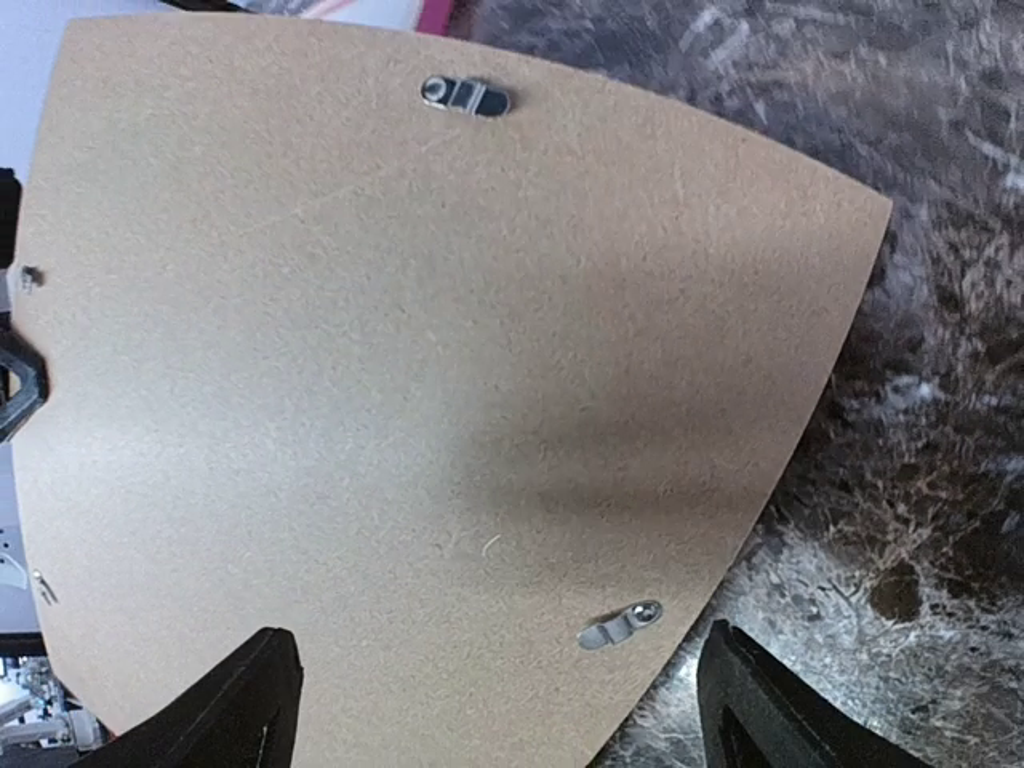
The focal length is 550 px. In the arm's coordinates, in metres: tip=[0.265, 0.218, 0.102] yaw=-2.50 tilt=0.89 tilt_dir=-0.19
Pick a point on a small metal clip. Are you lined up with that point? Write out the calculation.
Small metal clip: pixel (616, 628)
Spot straight below the gripper: (628, 608)
Error right in the picture: about -0.005 m
Error up in the picture: about -0.007 m
Picture right, in the arm's axes = (cos(yaw), sin(yaw)) = (cos(-2.50), sin(-2.50)) = (-0.801, -0.598)
Picture up, in the arm's axes = (-sin(yaw), cos(yaw)) = (0.598, -0.801)
Move = error right * picture right + error up * picture up = -0.005 * (-0.801, -0.598) + (-0.007) * (0.598, -0.801) = (0.000, 0.009) m
Goal = tip + move = (0.265, 0.218) + (0.000, 0.009) = (0.265, 0.227) m
Length of the move = sqrt(0.000^2 + 0.009^2) = 0.009 m
Lined up (within 0.02 m)? 0.009 < 0.02, so yes
